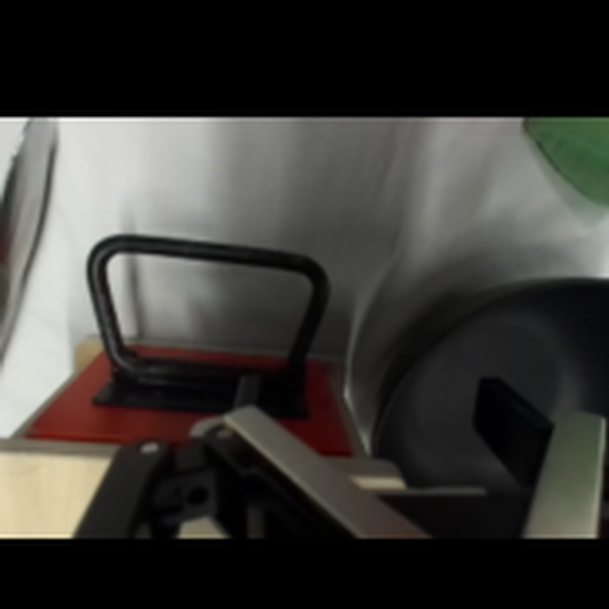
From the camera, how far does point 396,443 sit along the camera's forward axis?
0.26 meters

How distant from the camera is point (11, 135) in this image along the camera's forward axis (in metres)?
0.20

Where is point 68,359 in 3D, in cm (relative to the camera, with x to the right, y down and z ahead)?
(-14.0, 3.3, 23.4)

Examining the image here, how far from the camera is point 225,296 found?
233 mm

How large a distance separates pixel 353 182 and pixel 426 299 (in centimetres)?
8.1

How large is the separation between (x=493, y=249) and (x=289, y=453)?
7.85 inches

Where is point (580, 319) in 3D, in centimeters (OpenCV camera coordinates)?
(15.5, 0.9, 23.3)

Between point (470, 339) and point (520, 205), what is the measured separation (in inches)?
3.18

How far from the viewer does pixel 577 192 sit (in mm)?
238

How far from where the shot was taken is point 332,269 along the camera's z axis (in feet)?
0.77

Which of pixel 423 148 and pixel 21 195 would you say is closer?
pixel 21 195

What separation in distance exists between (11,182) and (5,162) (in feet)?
0.13

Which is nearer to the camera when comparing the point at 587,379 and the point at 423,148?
the point at 423,148

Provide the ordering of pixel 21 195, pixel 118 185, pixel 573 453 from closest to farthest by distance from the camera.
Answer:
pixel 573 453
pixel 21 195
pixel 118 185

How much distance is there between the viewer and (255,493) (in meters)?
0.09

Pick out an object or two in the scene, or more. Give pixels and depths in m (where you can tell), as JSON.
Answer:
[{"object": "drawer", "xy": [165, 393], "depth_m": 0.171}, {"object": "black bowl", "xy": [483, 373]}]

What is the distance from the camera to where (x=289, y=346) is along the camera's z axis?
243mm

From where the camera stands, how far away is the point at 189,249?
0.17 meters
